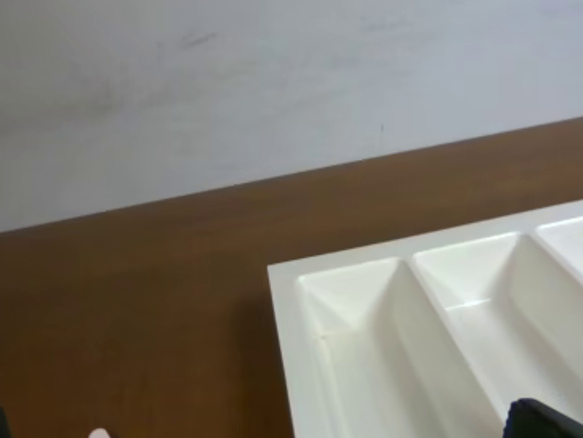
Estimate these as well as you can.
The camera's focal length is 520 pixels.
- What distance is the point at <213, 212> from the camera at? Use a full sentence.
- Measured from the camera, the point at <213, 212> is 56.7 centimetres away.
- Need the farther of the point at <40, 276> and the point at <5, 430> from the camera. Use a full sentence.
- Comparing the point at <40, 276> with the point at <5, 430>, the object at greater depth is the point at <40, 276>.
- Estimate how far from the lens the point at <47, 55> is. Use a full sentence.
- The point at <47, 55> lies at roughly 53.9 centimetres from the camera.
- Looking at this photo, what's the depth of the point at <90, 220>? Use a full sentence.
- The z-distance from the camera to the point at <90, 220> is 60.7 centimetres.
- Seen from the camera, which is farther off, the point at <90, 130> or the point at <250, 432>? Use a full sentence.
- Given the point at <90, 130> and the point at <250, 432>, the farther one from the lens is the point at <90, 130>.
